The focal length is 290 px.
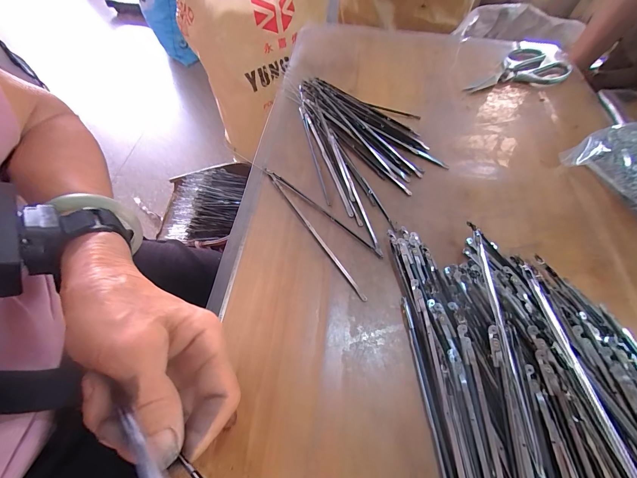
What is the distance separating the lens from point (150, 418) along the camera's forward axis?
0.140 meters

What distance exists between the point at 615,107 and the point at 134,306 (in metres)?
0.653

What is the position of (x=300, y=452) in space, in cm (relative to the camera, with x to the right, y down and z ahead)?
(-1.2, 14.8, 20.0)

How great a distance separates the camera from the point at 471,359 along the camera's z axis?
0.698 feet

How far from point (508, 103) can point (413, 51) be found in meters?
0.175

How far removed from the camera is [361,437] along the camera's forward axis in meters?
0.204

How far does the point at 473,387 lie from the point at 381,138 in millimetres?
280

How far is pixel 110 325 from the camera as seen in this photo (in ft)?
0.487

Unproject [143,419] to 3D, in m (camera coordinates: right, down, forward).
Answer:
(-0.084, 0.087, 0.139)

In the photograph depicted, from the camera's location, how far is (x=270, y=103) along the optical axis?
81.3 centimetres

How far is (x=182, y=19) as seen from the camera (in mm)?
660

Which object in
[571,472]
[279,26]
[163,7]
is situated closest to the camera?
[571,472]

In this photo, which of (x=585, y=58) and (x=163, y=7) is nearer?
(x=585, y=58)

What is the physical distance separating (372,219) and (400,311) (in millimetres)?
100

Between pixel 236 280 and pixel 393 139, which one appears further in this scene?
pixel 393 139

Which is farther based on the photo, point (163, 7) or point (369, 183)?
point (163, 7)

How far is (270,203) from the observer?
1.029ft

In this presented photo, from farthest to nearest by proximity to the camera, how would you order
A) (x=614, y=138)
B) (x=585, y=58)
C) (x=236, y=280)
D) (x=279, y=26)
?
(x=279, y=26)
(x=585, y=58)
(x=614, y=138)
(x=236, y=280)

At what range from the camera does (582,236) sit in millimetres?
308

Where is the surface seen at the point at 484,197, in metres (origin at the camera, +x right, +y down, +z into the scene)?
(0.186, -0.046, 0.324)

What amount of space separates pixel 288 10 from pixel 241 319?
747 mm

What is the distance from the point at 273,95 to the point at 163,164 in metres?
0.611

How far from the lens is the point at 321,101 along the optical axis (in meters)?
0.386
